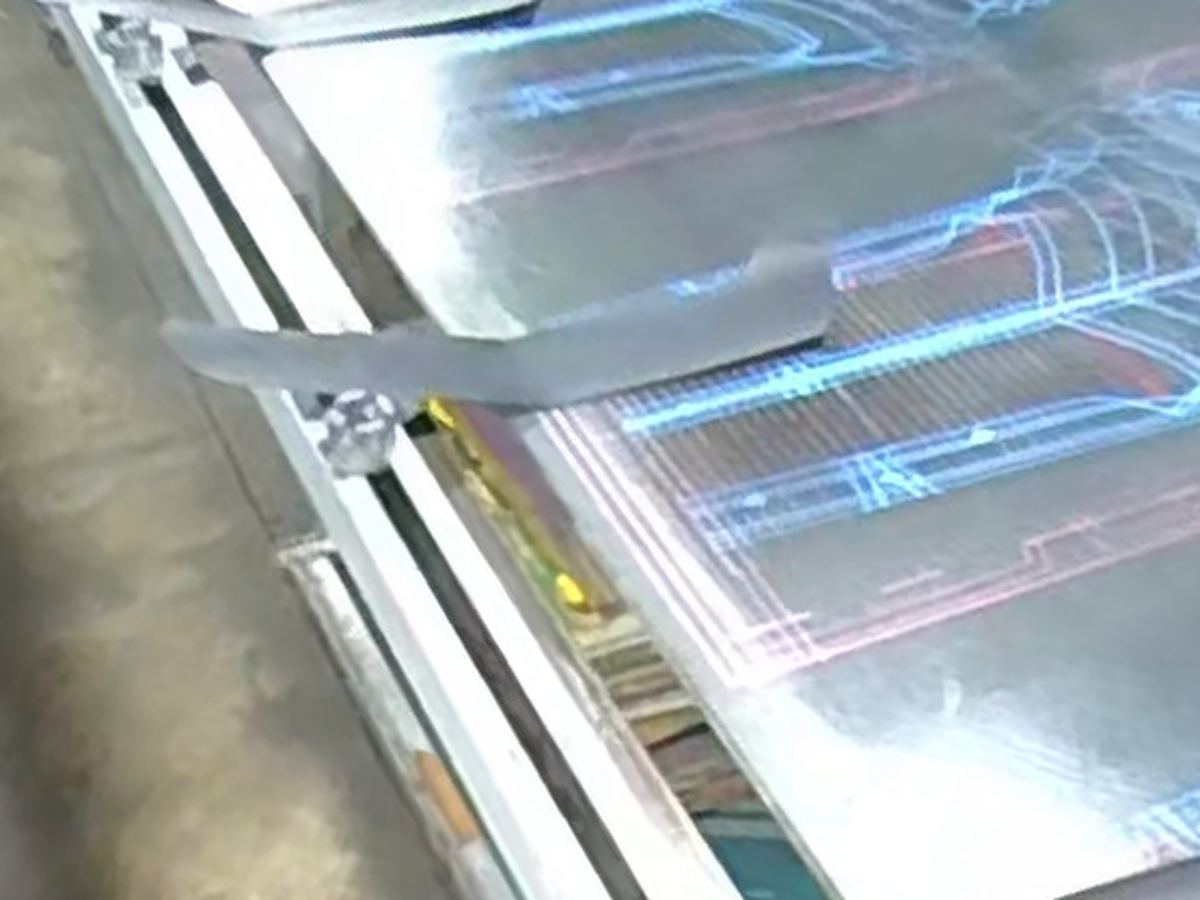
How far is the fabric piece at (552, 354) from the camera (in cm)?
98.5
